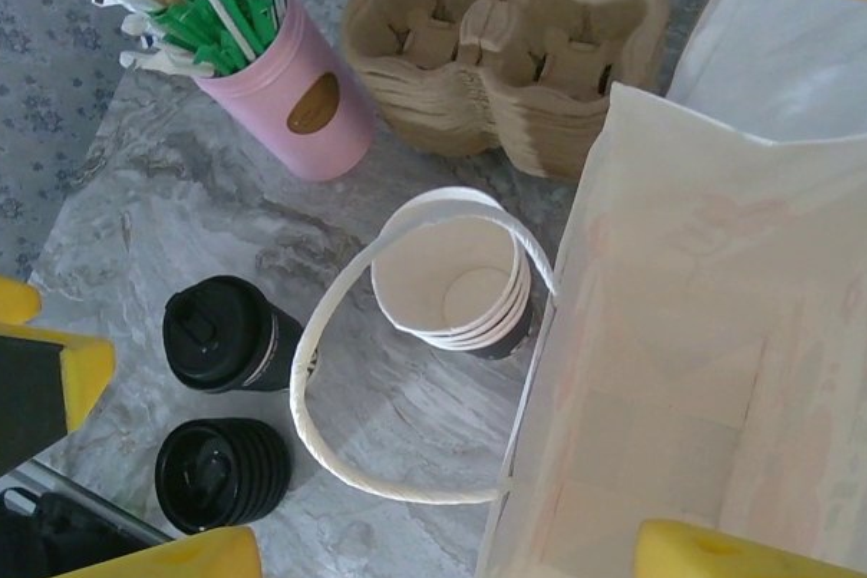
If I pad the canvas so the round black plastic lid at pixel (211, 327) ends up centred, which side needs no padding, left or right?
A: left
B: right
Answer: B
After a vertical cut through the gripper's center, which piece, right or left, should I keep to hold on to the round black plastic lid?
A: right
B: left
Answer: B
